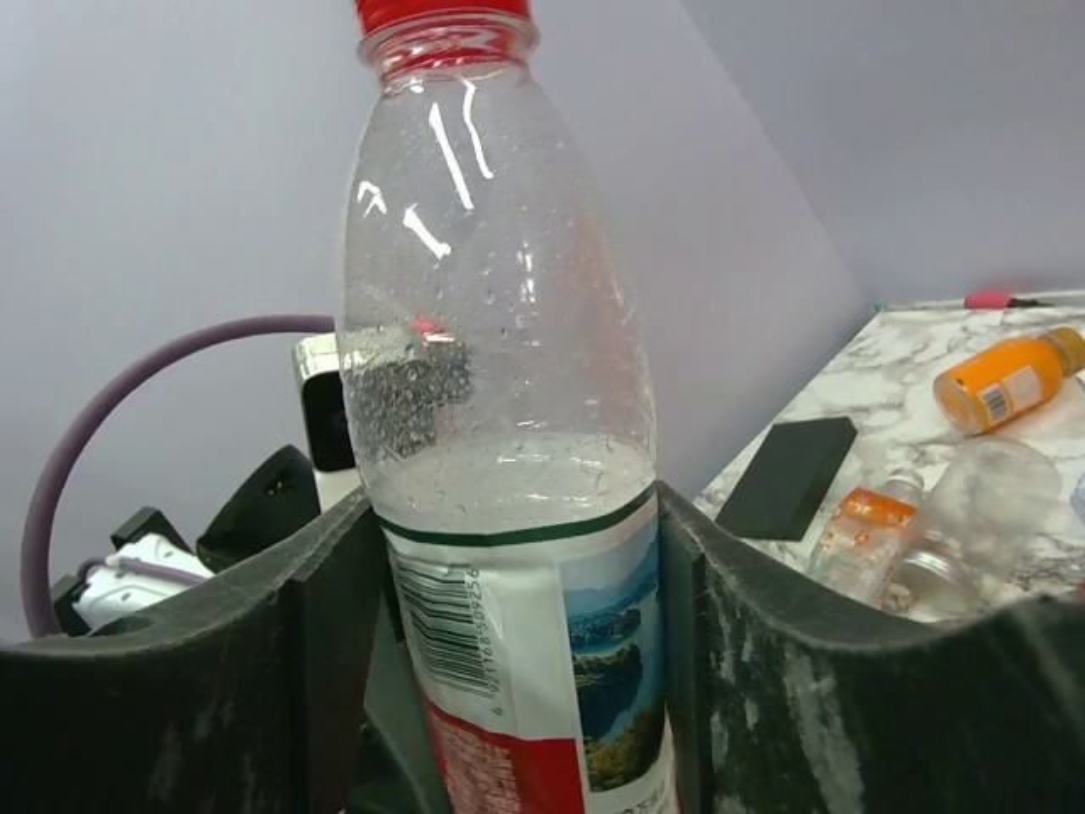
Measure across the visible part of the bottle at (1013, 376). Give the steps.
True size ≈ 6.3 cm
Edges: (996, 344), (1030, 409)
Apparent size = √((1030 − 996)² + (409 − 344)²) = 73 px
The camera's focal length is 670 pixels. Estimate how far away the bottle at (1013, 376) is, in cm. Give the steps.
Distance = focal length × true size ÷ apparent size = 670 × 6.3 ÷ 73 = 57.8 cm
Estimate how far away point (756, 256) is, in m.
0.878
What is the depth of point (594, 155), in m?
0.789
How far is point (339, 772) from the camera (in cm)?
11.3
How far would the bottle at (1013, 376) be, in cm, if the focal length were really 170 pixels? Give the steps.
Distance = focal length × true size ÷ apparent size = 170 × 6.3 ÷ 73 = 14.7 cm
